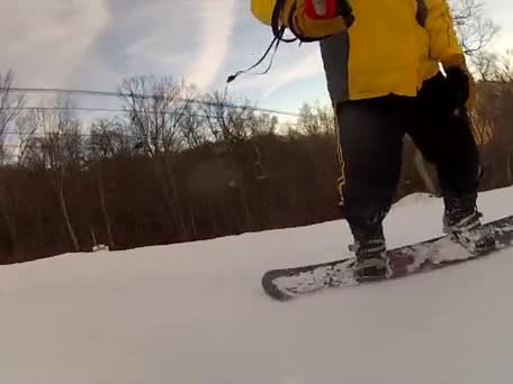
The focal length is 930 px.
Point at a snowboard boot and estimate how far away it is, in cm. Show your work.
Position in the image: (466, 222)
Edges: (448, 194), (484, 250)
Size in the image = √((484 - 448)² + (250 - 194)²) = 67 px
Actual size ≈ 32.4 cm
Distance = focal length × actual size / size in the image = 930 × 32.4 / 67 = 449.7 cm
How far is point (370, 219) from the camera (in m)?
4.284
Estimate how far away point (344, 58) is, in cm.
424.2
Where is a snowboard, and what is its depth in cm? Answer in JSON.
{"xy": [412, 257], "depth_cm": 434.2}
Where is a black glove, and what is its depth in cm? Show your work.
Position in the image: (446, 92)
Edges: (422, 107), (467, 79)
Size in the image = √((467 - 422)² + (107 - 79)²) = 53 px
Actual size ≈ 25.6 cm
Distance = focal length × actual size / size in the image = 930 × 25.6 / 53 = 449.2 cm
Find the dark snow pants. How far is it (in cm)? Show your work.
Position in the image: (386, 149)
Edges: (338, 185), (466, 115)
Size in the image = √((466 - 338)² + (185 - 115)²) = 146 px
Actual size ≈ 68.0 cm
Distance = focal length × actual size / size in the image = 930 × 68.0 / 146 = 433.2 cm
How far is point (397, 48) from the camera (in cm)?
423.4
